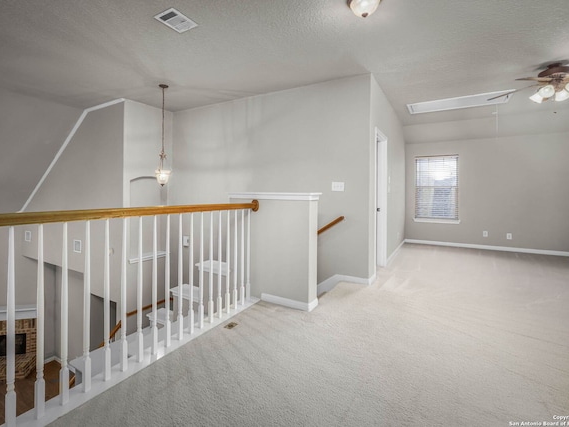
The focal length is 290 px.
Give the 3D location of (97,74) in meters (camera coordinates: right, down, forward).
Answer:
(-2.33, -1.73, 3.58)

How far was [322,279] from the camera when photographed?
156 inches

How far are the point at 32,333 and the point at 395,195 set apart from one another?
27.1 ft

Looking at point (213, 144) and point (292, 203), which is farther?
point (213, 144)

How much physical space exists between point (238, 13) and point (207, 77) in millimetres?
1458

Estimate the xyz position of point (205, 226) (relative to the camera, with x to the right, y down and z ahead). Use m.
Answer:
(-1.34, 0.22, 4.92)

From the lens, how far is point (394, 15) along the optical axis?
2432 millimetres

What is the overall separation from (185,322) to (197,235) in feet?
7.62

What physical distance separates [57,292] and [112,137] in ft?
13.2

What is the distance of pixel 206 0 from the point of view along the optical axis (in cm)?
223

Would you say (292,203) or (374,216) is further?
(374,216)

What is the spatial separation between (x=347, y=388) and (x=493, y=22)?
3.07m

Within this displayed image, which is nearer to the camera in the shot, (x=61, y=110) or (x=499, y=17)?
(x=499, y=17)

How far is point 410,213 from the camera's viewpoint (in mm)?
6811

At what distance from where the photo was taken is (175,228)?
5.70m

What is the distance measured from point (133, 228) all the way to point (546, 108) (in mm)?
7052

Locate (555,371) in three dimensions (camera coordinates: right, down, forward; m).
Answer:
(1.67, 0.98, 1.87)

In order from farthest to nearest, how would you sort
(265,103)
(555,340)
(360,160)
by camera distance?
(265,103)
(360,160)
(555,340)

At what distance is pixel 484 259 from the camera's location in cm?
514

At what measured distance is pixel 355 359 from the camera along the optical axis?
1989mm

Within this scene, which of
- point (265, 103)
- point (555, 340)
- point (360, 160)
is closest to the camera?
point (555, 340)

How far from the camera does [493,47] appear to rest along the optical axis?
2959 mm

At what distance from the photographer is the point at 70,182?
5.21 metres
